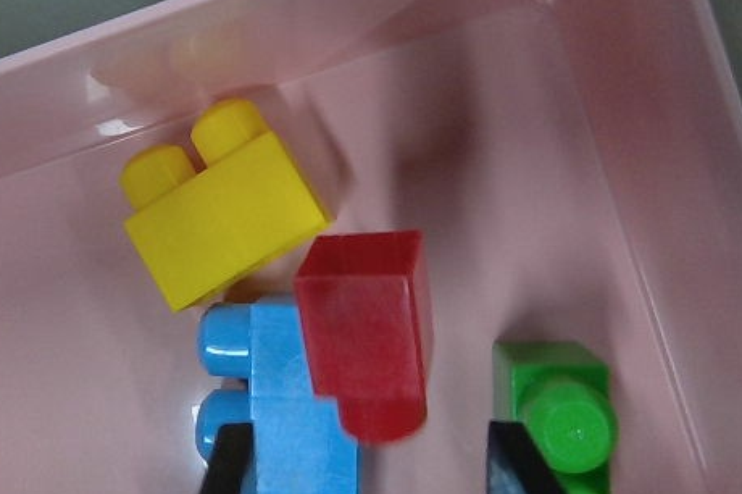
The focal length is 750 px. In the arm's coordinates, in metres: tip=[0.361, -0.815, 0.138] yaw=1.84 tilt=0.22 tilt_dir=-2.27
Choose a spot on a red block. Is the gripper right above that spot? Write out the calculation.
Red block: pixel (360, 330)
Going straight down, the gripper lands at: (377, 429)
Offset right in the image ≈ -0.002 m
Offset up in the image ≈ 0.026 m
Image right, in the arm's axes = (cos(yaw), sin(yaw)) = (cos(1.84), sin(1.84)) = (-0.266, 0.964)
Image up, in the arm's axes = (-sin(yaw), cos(yaw)) = (-0.964, -0.266)
Move = offset right × image right + offset up × image up = -0.002 × (-0.266, 0.964) + 0.026 × (-0.964, -0.266) = (-0.025, -0.009) m
Target = tip + move = (0.361, -0.815) + (-0.025, -0.009) = (0.336, -0.824) m
Length of the move = √((-0.025)² + (-0.009)²) = 0.027 m
Lined up (within 0.02 m)? 0.027 ≥ 0.02, so no
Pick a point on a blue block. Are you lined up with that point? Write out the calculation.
Blue block: pixel (304, 454)
Going straight down, the gripper lands at: (377, 429)
Offset right in the image ≈ -0.028 m
Offset up in the image ≈ -0.024 m
Image right, in the arm's axes = (cos(yaw), sin(yaw)) = (cos(1.84), sin(1.84)) = (-0.266, 0.964)
Image up, in the arm's axes = (-sin(yaw), cos(yaw)) = (-0.964, -0.266)
Move = offset right × image right + offset up × image up = -0.028 × (-0.266, 0.964) + (-0.024) × (-0.964, -0.266) = (0.031, -0.021) m
Target = tip + move = (0.361, -0.815) + (0.031, -0.021) = (0.392, -0.836) m
Length of the move = √(0.031² + (-0.021)²) = 0.037 m
Lined up (within 0.02 m)? 0.037 ≥ 0.02, so no
